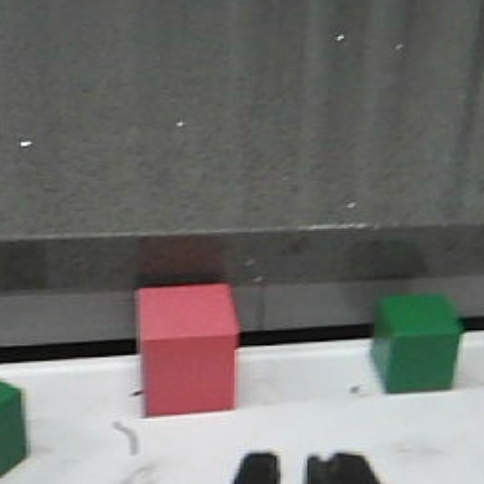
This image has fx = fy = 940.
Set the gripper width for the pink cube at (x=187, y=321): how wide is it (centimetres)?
about 5.8 cm
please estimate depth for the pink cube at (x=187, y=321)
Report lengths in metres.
about 0.587 m
